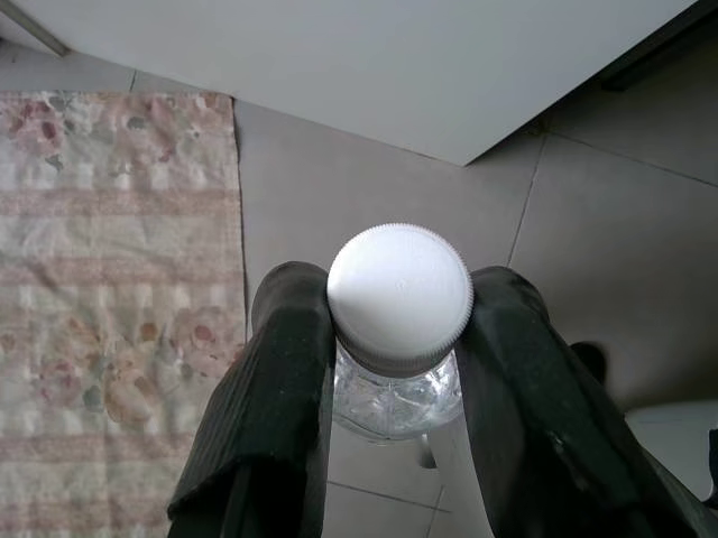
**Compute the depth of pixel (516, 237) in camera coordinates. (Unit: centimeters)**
65.2 centimeters.

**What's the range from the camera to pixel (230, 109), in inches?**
24.6 inches.

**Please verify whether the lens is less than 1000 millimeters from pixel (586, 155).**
Yes.

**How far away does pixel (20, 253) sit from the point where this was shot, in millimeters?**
622 millimeters.

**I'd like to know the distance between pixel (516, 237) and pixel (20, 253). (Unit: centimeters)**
69.6 centimeters.

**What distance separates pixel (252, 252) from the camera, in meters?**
0.635 meters.

